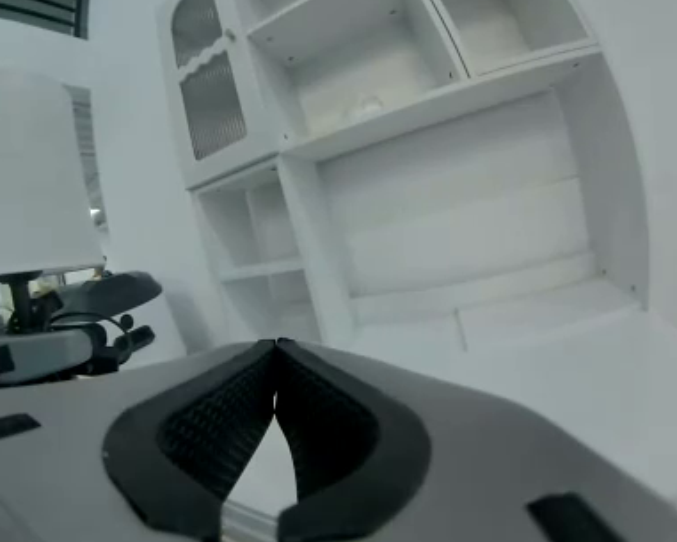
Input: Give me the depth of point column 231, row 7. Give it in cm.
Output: 41.6cm
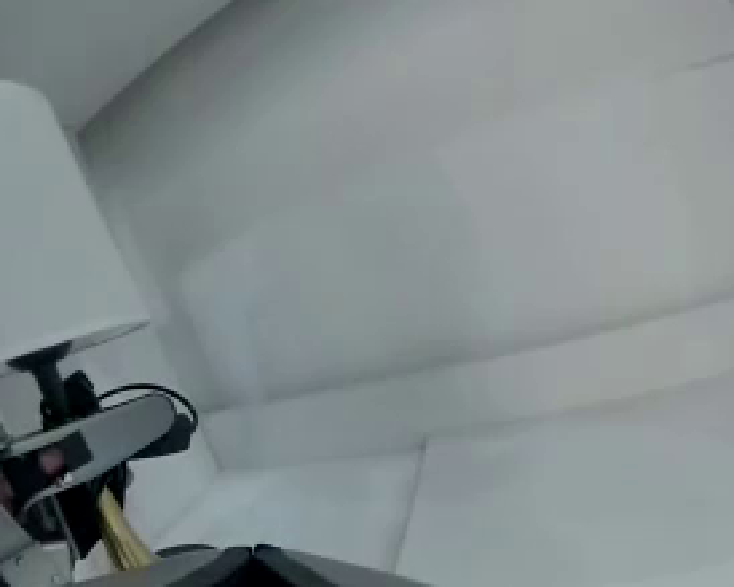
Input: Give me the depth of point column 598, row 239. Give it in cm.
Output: 35.1cm
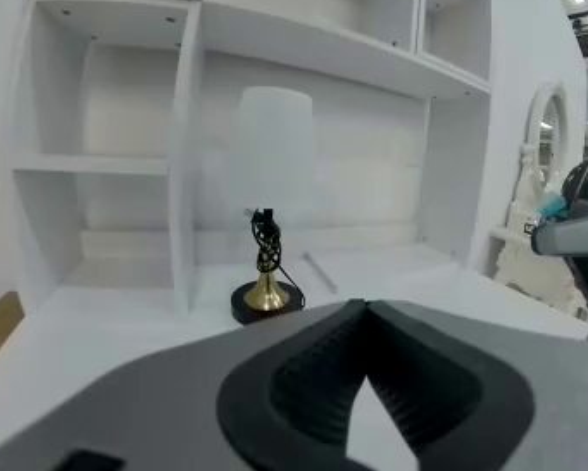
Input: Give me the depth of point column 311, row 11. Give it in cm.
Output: 51.6cm
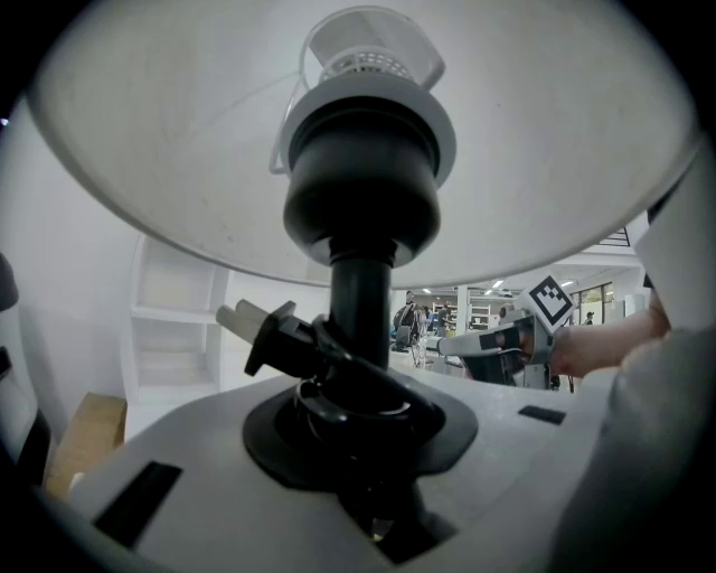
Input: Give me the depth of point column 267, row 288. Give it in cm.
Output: 79.6cm
